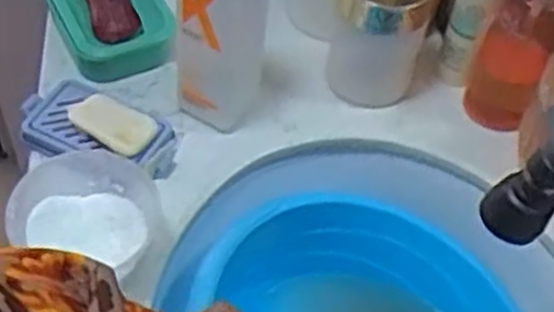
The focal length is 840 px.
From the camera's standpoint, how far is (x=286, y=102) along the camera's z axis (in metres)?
0.803

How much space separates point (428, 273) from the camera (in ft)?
2.608

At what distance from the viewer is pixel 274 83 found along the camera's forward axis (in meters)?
0.811

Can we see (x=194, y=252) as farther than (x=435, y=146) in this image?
No

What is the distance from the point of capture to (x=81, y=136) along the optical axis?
717 mm

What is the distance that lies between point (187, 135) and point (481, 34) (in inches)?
10.77

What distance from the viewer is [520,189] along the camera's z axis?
54.4 centimetres

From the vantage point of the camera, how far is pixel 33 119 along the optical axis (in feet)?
2.398

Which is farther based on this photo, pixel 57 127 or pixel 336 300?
pixel 336 300

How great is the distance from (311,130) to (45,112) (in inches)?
9.71

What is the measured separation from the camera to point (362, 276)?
817 mm

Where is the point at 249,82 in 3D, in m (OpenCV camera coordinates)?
(-0.025, -0.065, 0.749)

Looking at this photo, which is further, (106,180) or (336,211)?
(336,211)

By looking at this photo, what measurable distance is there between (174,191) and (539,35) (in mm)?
332

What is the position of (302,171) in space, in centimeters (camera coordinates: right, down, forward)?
(2.3, 1.4, 77.8)

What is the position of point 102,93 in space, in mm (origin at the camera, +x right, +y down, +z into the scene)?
(-162, -58, 766)

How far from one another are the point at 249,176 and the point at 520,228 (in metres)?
0.278

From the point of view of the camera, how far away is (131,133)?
717 millimetres

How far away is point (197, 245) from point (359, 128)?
19.4 centimetres

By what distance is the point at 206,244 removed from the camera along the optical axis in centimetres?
71.5

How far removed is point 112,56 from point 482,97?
34.5 centimetres
